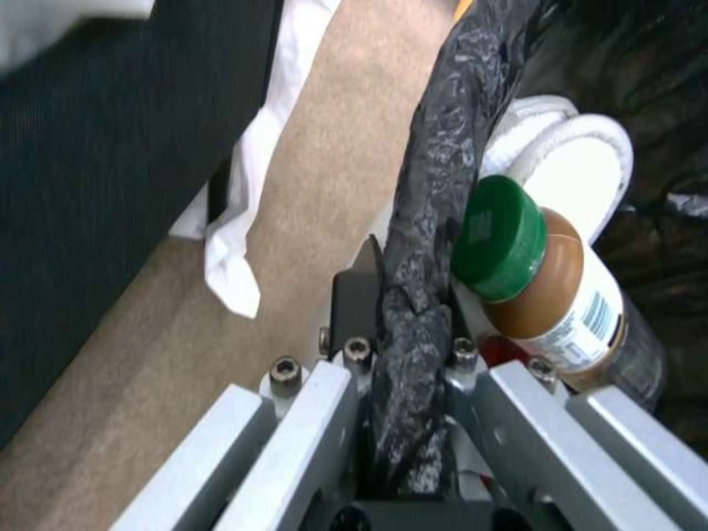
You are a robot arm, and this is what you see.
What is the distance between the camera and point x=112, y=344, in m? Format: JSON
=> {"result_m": 0.391}
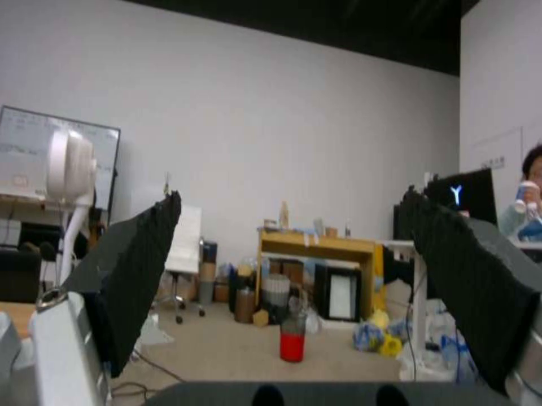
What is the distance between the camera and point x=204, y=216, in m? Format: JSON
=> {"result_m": 3.889}
